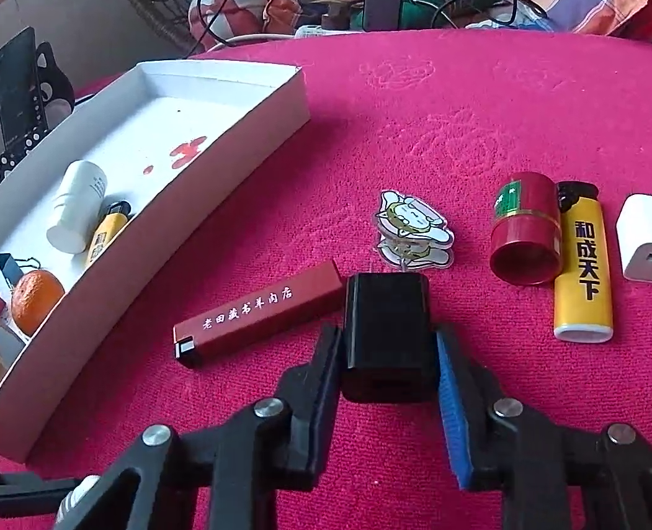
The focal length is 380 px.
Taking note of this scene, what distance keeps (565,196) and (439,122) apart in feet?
0.34

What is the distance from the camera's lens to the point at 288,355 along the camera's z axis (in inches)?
6.01

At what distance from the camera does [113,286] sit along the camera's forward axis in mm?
173

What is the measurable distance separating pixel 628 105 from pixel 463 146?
14.0 cm

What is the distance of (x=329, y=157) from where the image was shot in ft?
0.73

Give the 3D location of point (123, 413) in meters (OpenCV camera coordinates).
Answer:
(-0.098, 0.070, 0.153)

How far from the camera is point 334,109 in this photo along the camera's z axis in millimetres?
258

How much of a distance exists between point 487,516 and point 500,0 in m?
0.65

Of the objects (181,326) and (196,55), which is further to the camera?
(196,55)

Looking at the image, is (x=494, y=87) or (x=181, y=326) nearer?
(x=181, y=326)

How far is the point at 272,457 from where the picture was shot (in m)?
0.07

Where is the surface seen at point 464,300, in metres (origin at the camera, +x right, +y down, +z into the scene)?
(0.055, 0.015, 0.145)

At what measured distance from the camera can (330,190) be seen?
0.20 metres

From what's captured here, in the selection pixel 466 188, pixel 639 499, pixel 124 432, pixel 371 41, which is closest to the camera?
pixel 639 499

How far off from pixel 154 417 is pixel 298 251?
10.5cm

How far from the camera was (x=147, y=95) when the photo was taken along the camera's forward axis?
366 millimetres

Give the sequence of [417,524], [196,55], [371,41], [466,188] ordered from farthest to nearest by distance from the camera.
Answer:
[196,55] > [371,41] > [466,188] > [417,524]

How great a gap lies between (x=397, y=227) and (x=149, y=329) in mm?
132

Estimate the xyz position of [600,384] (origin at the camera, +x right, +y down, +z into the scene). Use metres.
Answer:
(0.096, 0.046, 0.107)

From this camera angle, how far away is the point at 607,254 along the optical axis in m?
0.13

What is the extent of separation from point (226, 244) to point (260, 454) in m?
0.15

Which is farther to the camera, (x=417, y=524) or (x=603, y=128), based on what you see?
(x=603, y=128)

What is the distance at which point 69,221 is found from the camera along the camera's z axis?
0.21 meters
